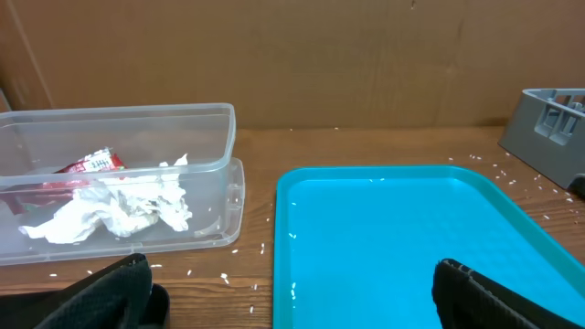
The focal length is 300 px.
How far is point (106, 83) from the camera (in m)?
0.563
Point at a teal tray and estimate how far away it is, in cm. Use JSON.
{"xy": [375, 220], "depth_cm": 36.9}
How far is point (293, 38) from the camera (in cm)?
53.5
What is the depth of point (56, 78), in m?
0.554
